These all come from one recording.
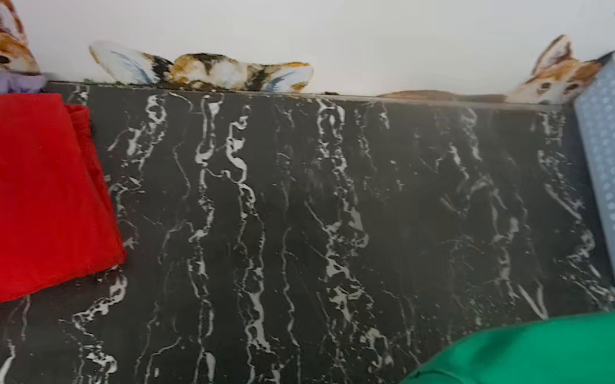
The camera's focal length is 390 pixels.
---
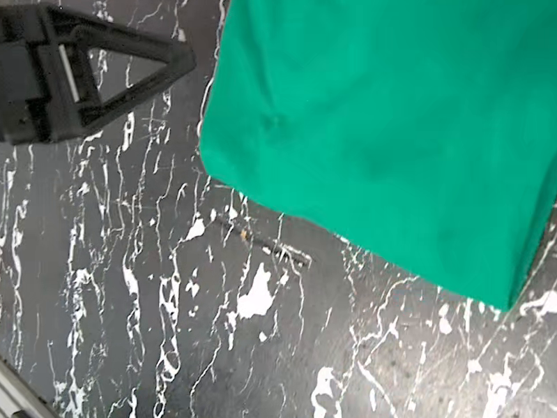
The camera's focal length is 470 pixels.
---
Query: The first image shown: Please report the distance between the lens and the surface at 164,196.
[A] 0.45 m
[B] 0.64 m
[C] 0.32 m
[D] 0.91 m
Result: A
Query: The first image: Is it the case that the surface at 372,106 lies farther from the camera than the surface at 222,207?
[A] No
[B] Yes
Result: B
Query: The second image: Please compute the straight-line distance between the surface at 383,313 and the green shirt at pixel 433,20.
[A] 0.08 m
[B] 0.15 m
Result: B
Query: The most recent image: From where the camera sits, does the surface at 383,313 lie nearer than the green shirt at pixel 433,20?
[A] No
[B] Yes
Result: A
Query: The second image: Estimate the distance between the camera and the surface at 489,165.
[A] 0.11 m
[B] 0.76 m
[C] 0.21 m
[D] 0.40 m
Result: C
